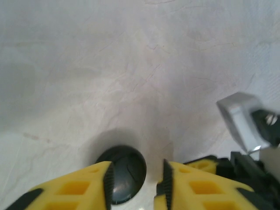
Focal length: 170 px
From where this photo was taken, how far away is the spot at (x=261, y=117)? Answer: 0.118 m
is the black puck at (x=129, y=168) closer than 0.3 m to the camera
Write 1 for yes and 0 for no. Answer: 1
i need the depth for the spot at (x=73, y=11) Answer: 0.119 m
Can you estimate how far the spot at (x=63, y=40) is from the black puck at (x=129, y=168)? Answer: 0.109 m
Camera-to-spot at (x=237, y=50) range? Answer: 0.261 m
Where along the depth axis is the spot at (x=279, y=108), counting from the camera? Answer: 0.418 m
